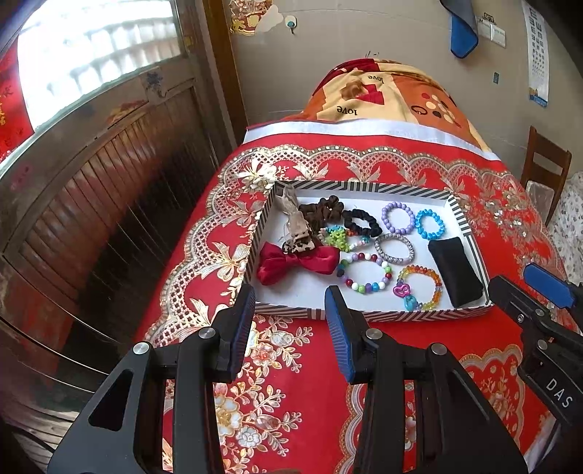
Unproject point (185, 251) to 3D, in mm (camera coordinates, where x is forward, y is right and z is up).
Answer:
(352, -174, -20)

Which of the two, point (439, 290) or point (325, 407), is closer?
point (325, 407)

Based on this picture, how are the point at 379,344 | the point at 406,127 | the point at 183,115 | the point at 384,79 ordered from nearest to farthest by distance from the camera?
the point at 379,344 → the point at 406,127 → the point at 183,115 → the point at 384,79

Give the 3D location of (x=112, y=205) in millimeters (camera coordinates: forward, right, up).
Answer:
(324, -331, 64)

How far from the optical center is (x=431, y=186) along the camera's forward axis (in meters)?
0.398

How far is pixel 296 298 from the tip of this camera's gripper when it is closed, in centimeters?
15.2

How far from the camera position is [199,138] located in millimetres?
597

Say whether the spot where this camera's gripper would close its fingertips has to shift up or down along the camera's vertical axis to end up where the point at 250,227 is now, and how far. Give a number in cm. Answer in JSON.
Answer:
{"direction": "up", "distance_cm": 5.4}

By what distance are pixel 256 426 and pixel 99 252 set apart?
0.374 metres

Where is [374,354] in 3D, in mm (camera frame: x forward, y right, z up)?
(70, 31, -42)

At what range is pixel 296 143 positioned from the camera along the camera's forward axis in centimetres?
47.1

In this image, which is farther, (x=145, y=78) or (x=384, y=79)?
(x=384, y=79)

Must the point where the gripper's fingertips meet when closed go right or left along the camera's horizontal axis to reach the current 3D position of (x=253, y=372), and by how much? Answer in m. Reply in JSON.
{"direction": "left", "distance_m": 0.040}

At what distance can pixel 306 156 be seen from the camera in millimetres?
452

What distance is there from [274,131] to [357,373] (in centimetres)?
53.0

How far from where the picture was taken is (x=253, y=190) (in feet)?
1.432

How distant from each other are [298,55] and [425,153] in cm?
53.6

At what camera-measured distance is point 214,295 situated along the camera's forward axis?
0.294 meters

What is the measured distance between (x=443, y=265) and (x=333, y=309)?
24.5 cm

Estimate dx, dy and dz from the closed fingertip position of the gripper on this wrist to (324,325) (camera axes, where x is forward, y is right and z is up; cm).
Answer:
(12.1, 4.3, -6.7)

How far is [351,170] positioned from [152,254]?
0.471m

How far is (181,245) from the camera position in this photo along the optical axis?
363mm

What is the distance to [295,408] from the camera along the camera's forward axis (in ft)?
0.627

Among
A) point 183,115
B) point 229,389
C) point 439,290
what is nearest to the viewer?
point 229,389

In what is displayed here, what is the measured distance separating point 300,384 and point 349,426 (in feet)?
0.246

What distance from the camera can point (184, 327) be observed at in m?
0.264

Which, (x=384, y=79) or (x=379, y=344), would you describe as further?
(x=384, y=79)
